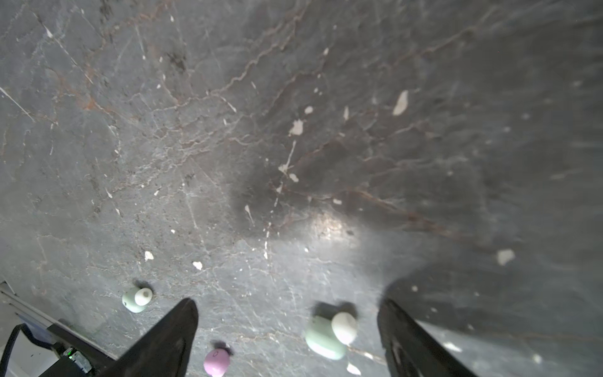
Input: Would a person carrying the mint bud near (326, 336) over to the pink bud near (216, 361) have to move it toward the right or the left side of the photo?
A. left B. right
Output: A
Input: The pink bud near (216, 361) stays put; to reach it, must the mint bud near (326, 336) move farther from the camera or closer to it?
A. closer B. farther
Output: B
